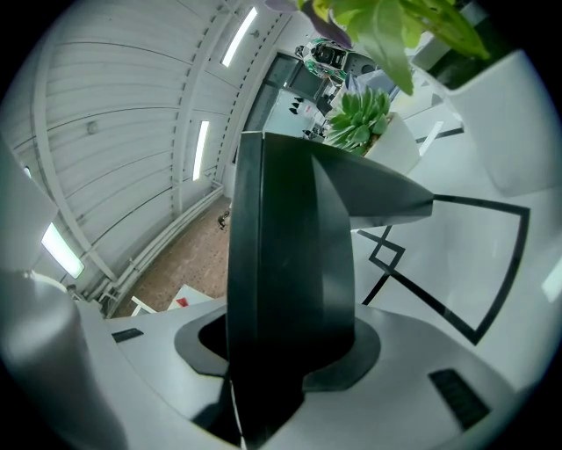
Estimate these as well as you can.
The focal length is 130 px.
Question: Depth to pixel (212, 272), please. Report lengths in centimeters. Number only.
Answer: 243.3

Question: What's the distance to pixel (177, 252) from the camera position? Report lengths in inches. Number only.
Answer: 92.0

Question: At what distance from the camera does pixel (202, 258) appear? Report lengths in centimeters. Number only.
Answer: 252.3

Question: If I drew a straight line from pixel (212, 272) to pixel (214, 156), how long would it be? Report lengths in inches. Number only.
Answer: 120.0

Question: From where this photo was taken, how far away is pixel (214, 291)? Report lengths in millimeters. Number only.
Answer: 2191

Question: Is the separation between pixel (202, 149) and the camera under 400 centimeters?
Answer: yes

